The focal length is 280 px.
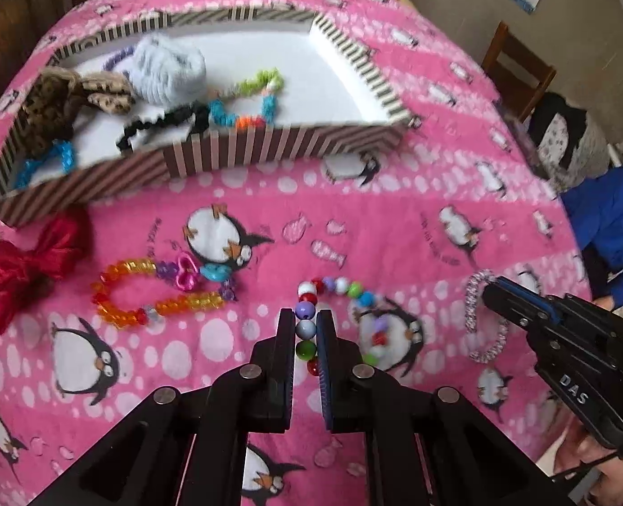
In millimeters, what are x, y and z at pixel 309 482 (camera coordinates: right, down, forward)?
(0, 132, 119)

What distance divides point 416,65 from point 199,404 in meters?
0.45

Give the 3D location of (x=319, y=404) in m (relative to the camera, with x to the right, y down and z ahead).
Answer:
(0.005, 0.086, 0.141)

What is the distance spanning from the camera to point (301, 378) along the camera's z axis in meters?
0.14

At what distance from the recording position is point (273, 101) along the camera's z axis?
200mm

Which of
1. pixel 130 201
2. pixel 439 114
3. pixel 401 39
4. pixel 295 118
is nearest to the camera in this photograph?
pixel 130 201

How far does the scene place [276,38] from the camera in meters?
0.26

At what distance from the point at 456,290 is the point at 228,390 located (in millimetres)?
185

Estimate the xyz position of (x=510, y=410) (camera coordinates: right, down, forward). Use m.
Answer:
(0.176, 0.137, 0.167)

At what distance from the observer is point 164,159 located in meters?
0.14

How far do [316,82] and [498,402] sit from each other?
0.34 metres

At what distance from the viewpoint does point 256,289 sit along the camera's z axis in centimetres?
15.6

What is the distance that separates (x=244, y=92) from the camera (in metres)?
0.20

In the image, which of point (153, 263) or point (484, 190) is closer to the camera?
point (153, 263)

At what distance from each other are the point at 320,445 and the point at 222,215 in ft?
0.49

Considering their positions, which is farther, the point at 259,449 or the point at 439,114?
the point at 439,114

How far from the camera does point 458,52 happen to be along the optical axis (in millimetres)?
379

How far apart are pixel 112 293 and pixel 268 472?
0.14 meters

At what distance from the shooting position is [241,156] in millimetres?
169

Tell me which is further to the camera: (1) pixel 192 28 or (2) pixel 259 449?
(1) pixel 192 28

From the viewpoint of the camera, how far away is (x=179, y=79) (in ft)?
0.51

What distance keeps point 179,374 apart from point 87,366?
6.0 cm

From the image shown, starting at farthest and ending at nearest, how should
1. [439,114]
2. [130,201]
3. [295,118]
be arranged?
[439,114] → [295,118] → [130,201]
